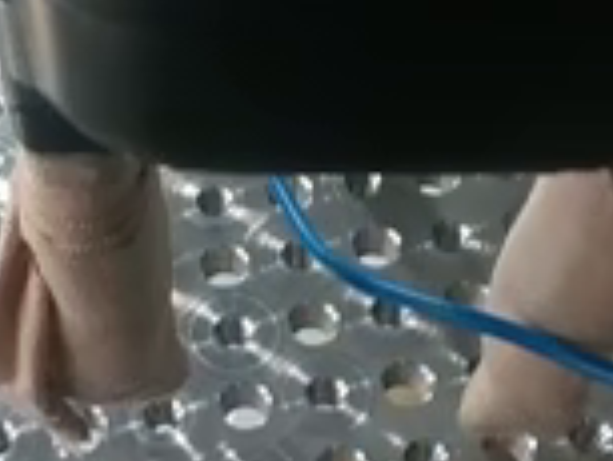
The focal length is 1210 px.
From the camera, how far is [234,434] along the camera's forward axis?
0.668 feet

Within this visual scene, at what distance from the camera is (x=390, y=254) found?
8.82 inches

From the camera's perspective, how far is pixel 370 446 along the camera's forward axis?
0.666 ft

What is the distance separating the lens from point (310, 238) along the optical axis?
22.3cm

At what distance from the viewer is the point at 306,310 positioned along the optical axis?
21.8 centimetres

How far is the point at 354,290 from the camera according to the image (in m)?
0.219

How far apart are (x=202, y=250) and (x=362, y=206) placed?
0.103 ft

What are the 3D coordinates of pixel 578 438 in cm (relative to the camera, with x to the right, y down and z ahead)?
(4.6, 3.6, 20.7)

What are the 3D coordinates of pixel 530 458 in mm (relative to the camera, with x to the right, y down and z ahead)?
(37, 38, 203)

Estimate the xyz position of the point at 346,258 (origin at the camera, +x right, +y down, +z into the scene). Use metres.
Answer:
(0.007, 0.005, 0.223)

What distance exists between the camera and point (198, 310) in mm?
217

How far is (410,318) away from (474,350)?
1.3 cm

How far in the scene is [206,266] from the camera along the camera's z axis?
223 millimetres

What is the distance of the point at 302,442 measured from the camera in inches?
7.99
